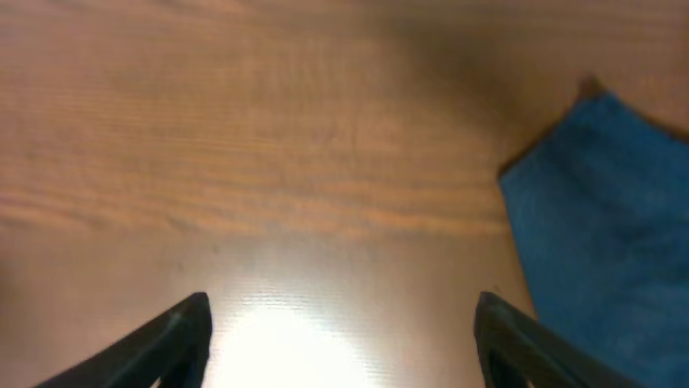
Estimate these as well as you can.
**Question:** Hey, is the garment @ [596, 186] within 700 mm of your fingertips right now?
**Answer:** Yes.

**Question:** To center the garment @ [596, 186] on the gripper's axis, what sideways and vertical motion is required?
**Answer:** Right: 235 mm, down: 57 mm.

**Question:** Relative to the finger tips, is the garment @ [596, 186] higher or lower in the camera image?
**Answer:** Higher.

